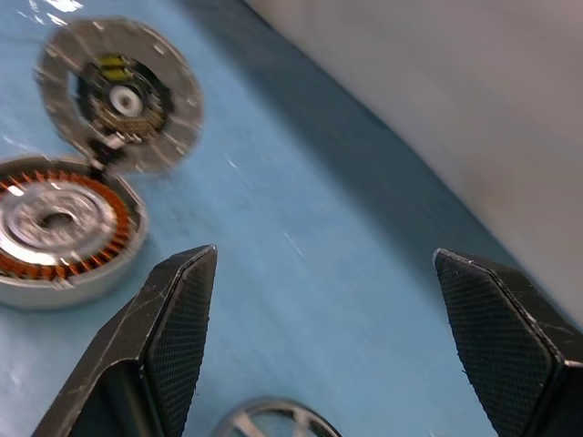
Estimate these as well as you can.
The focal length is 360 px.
Compute the depth of pixel (117, 183) in camera coordinates.
=> about 231mm
Report the depth value at pixel (146, 320).
=> about 66mm
Is pixel (182, 378) more in the foreground than pixel (189, 122)? Return a boolean.
=> true
Is pixel (110, 269) less than 100mm away from where the picture was taken? Return a boolean.
=> false
What depth does the camera see pixel (104, 63) at?
=> about 202mm
quick q: pixel (474, 340) under 60mm from the cam? Return a boolean.
=> false
